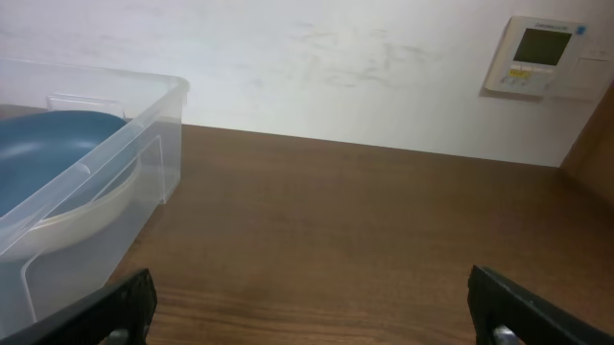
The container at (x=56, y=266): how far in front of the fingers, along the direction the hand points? around 3.4 inches
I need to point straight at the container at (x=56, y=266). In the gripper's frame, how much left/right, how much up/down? left: 6.5 inches, down: 2.8 inches
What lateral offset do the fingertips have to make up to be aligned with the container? left: 6.5 inches
